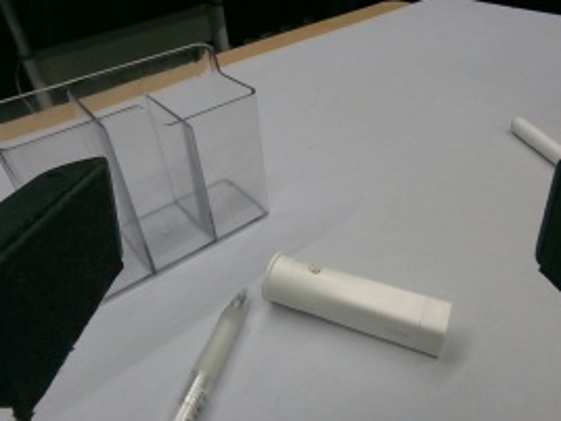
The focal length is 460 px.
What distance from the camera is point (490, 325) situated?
0.22 meters

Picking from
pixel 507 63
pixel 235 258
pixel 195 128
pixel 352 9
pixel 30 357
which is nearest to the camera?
pixel 30 357

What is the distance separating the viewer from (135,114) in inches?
8.45

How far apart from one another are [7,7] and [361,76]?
1.45 metres

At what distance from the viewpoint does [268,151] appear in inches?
14.63

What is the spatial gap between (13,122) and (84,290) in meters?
0.20

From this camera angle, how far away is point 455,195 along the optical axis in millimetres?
302

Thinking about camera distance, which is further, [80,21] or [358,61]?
[80,21]

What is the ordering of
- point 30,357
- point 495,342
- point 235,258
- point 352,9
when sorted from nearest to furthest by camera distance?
point 30,357 < point 495,342 < point 235,258 < point 352,9

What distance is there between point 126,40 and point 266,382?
1842mm

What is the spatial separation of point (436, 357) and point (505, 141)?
0.21 metres

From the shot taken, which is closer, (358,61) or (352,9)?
(358,61)

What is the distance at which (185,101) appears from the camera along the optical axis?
28.8 centimetres

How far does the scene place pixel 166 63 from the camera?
274 millimetres

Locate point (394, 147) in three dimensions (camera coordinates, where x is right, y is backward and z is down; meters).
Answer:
(0.091, -0.359, -0.050)

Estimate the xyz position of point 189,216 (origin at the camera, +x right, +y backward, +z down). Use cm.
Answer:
(-5.3, -26.6, 0.3)

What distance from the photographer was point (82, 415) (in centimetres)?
20.5

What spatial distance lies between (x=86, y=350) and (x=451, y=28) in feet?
1.85

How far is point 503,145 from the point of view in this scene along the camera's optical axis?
34.5cm

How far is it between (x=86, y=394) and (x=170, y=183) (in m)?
0.11

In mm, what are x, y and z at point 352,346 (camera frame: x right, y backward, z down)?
(35, -219, 65)

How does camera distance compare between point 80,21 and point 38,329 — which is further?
point 80,21

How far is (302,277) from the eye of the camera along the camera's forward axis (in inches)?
8.96
